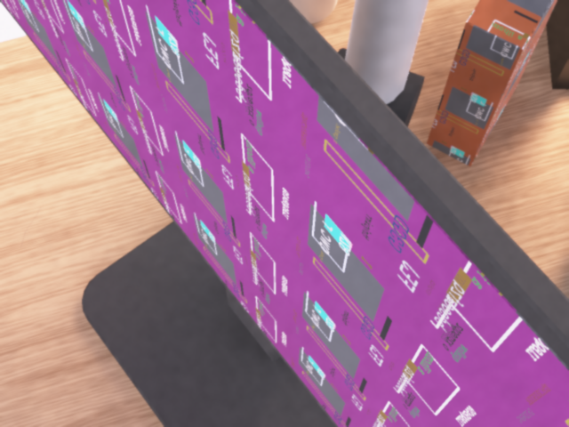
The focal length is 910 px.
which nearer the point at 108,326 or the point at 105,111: The point at 105,111.
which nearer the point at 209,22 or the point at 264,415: The point at 209,22.
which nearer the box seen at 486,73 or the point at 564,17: The box seen at 486,73.
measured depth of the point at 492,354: 9.5 in.
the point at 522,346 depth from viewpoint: 8.7 in.
